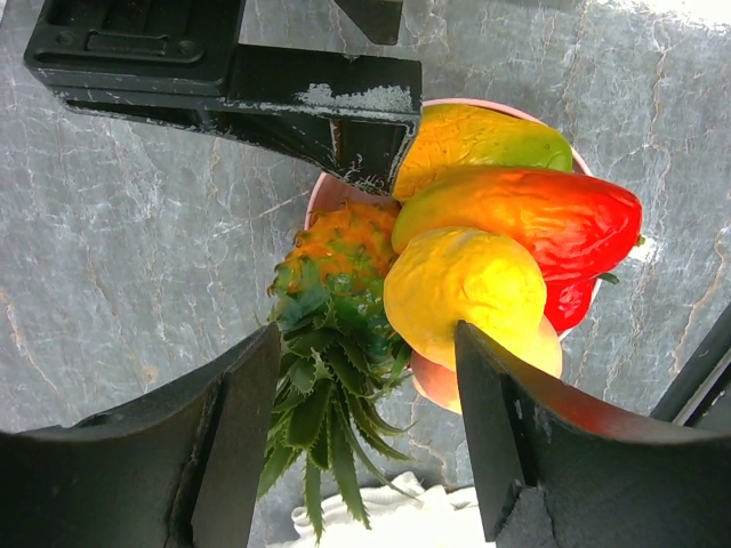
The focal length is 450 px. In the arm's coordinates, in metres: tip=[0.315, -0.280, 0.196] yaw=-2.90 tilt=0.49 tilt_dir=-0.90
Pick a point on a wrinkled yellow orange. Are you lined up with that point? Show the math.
Wrinkled yellow orange: pixel (455, 273)
Where the gripper would land: (386, 287)
Offset right in the image ≈ 0.027 m
Offset up in the image ≈ 0.012 m
Image right, in the arm's axes = (cos(yaw), sin(yaw)) = (cos(-2.90), sin(-2.90)) = (-0.971, -0.239)
Image up, in the arm's axes = (-sin(yaw), cos(yaw)) = (0.239, -0.971)
Move = offset right * image right + offset up * image up = 0.027 * (-0.971, -0.239) + 0.012 * (0.239, -0.971) = (-0.023, -0.018) m
New position = tip + move = (0.315, -0.280) + (-0.023, -0.018) = (0.292, -0.298) m
Length of the move = sqrt((-0.023)^2 + (-0.018)^2) = 0.029 m
Lined up (within 0.02 m)? 0.029 >= 0.02, so no
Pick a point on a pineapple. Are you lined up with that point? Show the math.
Pineapple: pixel (344, 359)
Where the gripper would land: (386, 287)
Offset right in the image ≈ -0.022 m
Offset up in the image ≈ -0.045 m
Image right, in the arm's axes = (cos(yaw), sin(yaw)) = (cos(-2.90), sin(-2.90)) = (-0.971, -0.239)
Image up, in the arm's axes = (-sin(yaw), cos(yaw)) = (0.239, -0.971)
Move = offset right * image right + offset up * image up = -0.022 * (-0.971, -0.239) + (-0.045) * (0.239, -0.971) = (0.011, 0.049) m
New position = tip + move = (0.315, -0.280) + (0.011, 0.049) = (0.326, -0.231) m
Length of the move = sqrt(0.011^2 + 0.049^2) = 0.050 m
Lined up (within 0.02 m)? 0.050 >= 0.02, so no
